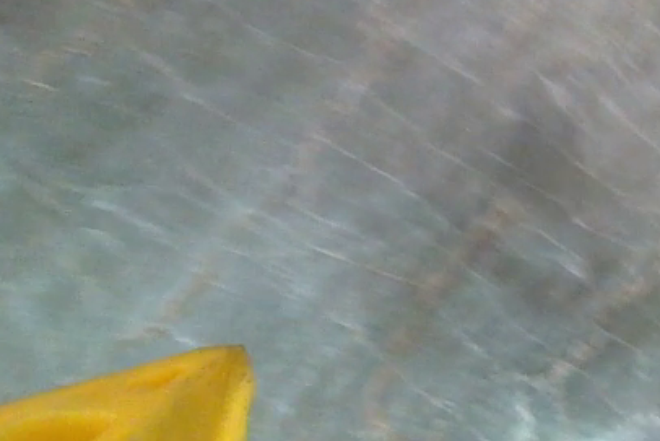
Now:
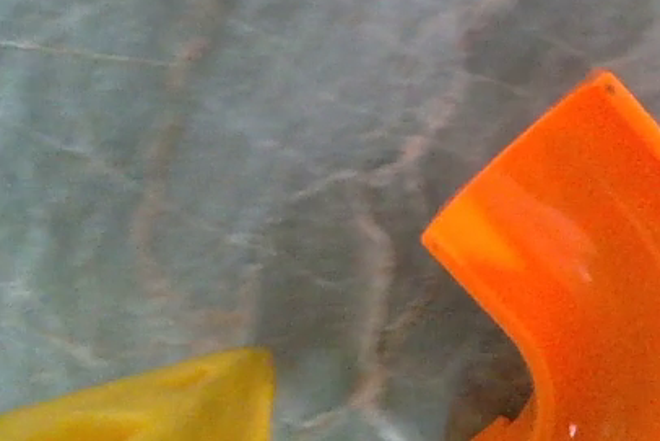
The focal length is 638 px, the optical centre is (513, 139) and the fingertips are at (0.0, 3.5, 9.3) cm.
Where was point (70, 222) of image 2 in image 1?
[331, 370]
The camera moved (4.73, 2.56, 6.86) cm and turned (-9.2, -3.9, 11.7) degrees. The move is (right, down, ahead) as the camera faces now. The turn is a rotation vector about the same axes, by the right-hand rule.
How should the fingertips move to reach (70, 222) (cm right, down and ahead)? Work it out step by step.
In image 1: (331, 370)
Lens distortion: small
With the camera's turn undone = (331, 370) rotated by (9.2, 3.9, -11.7) degrees = (421, 283)
Disparity in x = 421 − 70 = 351 px
Pixels from centre = 421 − 513 = -92 px
Depth = (focal length × move right − pixels from centre × move ahead) / disparity = (638 × 4.73 − (-92) × 6.86) / 351 = (3017.74 − (-631.12)) / 351 = 3648.86 / 351 = 10.4 cm
Right of the camera = (x − centre x) × depth / focal length = (70 − 513) × 10.4 / 638 = -7.2 cm
Down from the camera = (y − centre y) × depth / focal length = (222 − 139) × 10.4 / 638 = 1.4 cm
Offset = (right, down, depth) − fingertips = (-7.2, 1.4, 10.4) − (0.0, 3.5, 9.3) = (-7.2, -2.1, 1.1) cm
Between the fingers? no
